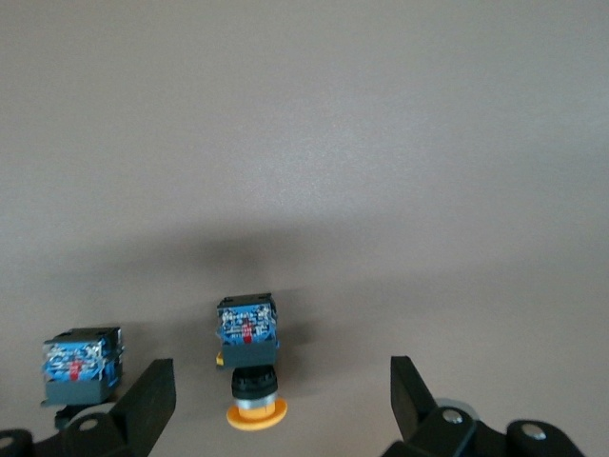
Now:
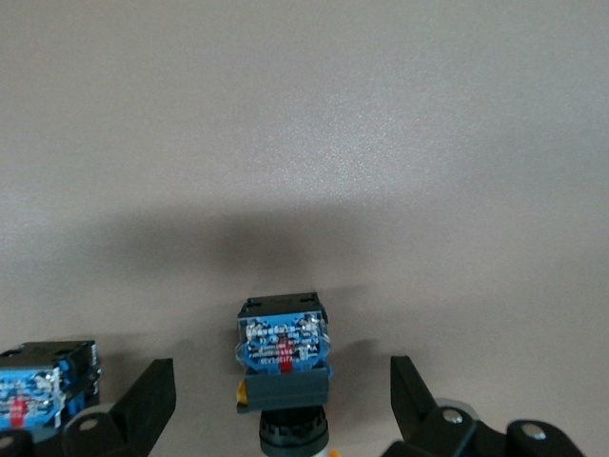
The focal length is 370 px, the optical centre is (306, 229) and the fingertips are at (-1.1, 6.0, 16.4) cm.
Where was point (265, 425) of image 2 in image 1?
[235, 378]
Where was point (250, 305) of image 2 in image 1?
[225, 301]
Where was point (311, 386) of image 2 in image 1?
[264, 352]
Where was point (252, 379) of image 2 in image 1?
[226, 348]
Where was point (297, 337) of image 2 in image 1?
[254, 320]
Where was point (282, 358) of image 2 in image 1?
[245, 334]
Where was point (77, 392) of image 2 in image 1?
[111, 359]
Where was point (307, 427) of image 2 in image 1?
[262, 378]
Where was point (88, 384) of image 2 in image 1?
[116, 356]
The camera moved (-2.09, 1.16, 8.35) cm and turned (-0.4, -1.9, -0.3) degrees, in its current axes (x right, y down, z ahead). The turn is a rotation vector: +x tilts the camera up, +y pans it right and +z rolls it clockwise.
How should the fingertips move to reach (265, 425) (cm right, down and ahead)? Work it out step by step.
Same point in image 1: (235, 378)
Lens distortion: small
Corrected for the turn = (235, 378) rotated by (0.4, 1.9, 0.3) degrees = (247, 374)
Shift in y = 374 - 425 = -51 px
Pixels from centre = 374 - 229 = 145 px
Depth = (focal length * move down - pixels from centre * move ahead) / shift = (370 * 1.16 - 145 * 8.35) / (-51) = (429.2 - 1210.75) / (-51) = -781.55 / (-51) = 15.3 cm
Right of the camera = (x - centre x) * depth / focal length = (265 - 306) * 15.3 / 370 = -1.7 cm
Down from the camera = (y - centre y) * depth / focal length = (425 - 229) * 15.3 / 370 = 8.1 cm
From the fingertips = (right, down, depth) - fingertips = (-1.7, 8.1, 15.3) - (-1.1, 6.0, 16.4) = (-0.6, 2.1, -1.1) cm
Between the fingers? no
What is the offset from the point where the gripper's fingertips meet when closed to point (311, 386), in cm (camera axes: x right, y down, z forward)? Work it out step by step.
Same point in image 1: (264, 352)
Lens distortion: small
Corrected for the turn = (264, 352) rotated by (0.4, 1.9, 0.3) degrees = (276, 349)
Shift in y = 349 - 386 = -37 px
Pixels from centre = 349 - 229 = 120 px
Depth = (focal length * move down - pixels from centre * move ahead) / shift = (370 * 1.16 - 120 * 8.35) / (-37) = (429.2 - 1002) / (-37) = -572.8 / (-37) = 15.5 cm
Right of the camera = (x - centre x) * depth / focal length = (311 - 306) * 15.5 / 370 = 0.2 cm
Down from the camera = (y - centre y) * depth / focal length = (386 - 229) * 15.5 / 370 = 6.6 cm
From the fingertips = (right, down, depth) - fingertips = (0.2, 6.6, 15.5) - (-1.1, 6.0, 16.4) = (1.3, 0.6, -0.9) cm
Between the fingers? yes
